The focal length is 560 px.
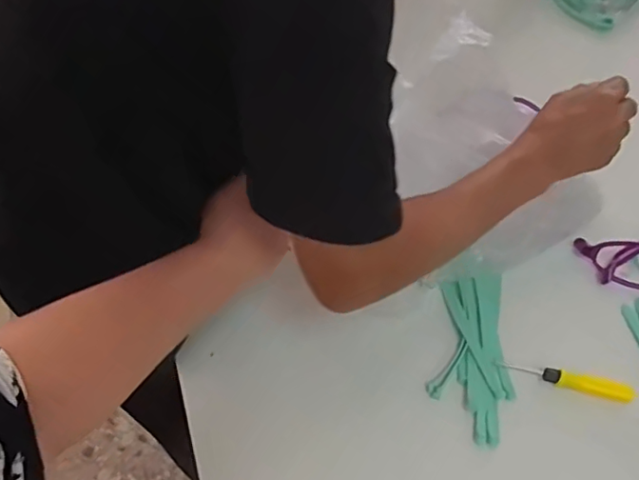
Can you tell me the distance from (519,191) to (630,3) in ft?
1.669

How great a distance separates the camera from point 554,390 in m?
0.548

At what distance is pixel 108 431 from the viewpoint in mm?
1266

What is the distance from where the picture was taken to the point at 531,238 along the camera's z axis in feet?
2.047

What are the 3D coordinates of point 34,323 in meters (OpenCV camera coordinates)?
(-0.184, 0.055, 0.367)

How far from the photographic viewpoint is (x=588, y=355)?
22.19 inches

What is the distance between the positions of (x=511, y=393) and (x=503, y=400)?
1.0cm

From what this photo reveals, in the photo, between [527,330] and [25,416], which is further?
[527,330]

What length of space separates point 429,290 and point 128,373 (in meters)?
0.311

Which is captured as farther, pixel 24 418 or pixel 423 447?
pixel 423 447

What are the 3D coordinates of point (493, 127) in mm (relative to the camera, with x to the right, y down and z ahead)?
(189, -120, 618)

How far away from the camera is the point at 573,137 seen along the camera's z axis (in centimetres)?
50.3

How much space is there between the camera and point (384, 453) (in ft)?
1.794

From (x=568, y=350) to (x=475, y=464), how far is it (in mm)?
153

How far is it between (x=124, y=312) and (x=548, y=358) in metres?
0.411

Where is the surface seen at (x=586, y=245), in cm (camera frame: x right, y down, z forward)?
(29.4, 0.7, 61.5)

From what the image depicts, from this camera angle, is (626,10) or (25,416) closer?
(25,416)

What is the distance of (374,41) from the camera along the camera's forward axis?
38.3cm

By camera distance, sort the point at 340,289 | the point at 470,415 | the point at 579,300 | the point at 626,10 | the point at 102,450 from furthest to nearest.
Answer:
the point at 102,450 > the point at 626,10 > the point at 579,300 > the point at 470,415 > the point at 340,289

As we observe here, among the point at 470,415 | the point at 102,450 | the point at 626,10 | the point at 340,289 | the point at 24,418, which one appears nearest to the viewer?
the point at 24,418

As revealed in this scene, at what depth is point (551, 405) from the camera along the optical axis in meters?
0.542

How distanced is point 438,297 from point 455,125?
0.180 meters

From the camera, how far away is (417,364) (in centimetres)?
56.0
